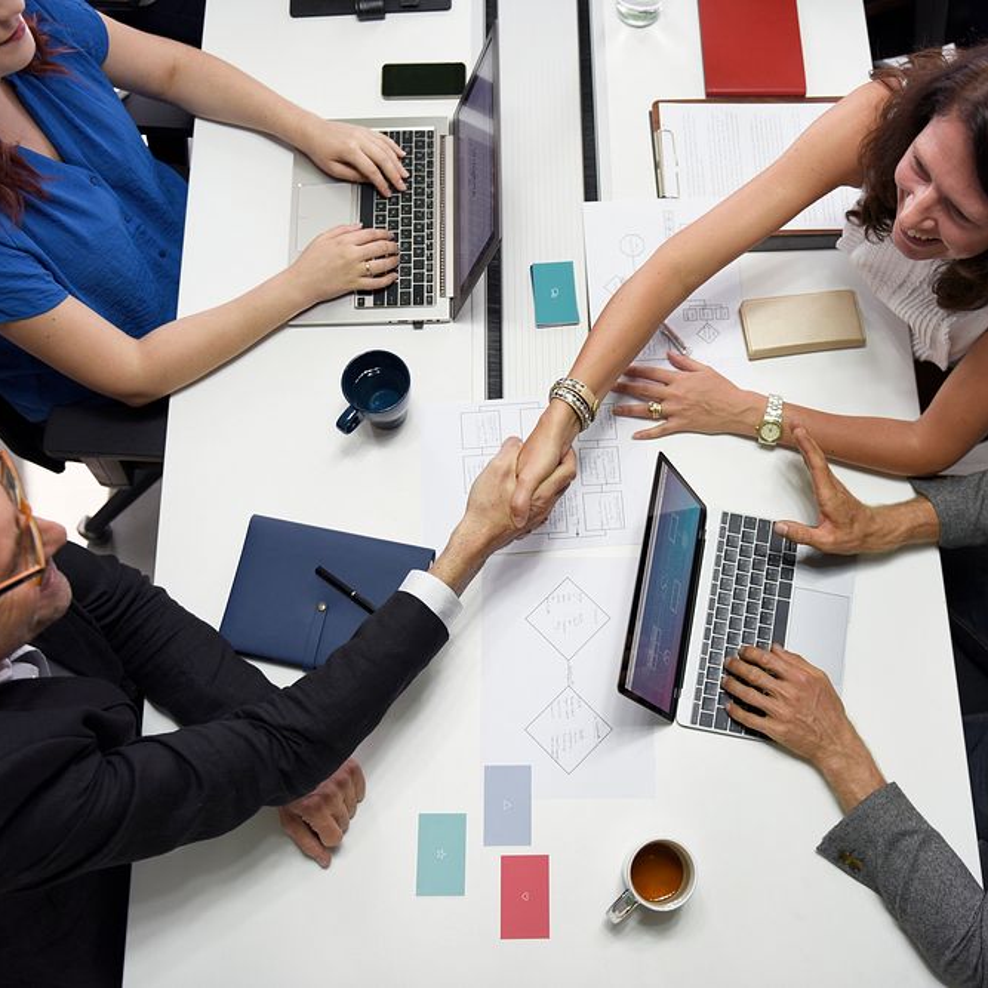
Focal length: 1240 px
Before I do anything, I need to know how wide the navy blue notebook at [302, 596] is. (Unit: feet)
0.5ft
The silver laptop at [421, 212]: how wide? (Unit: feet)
roughly 0.9ft
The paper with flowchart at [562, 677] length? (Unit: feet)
Approximately 0.9ft.
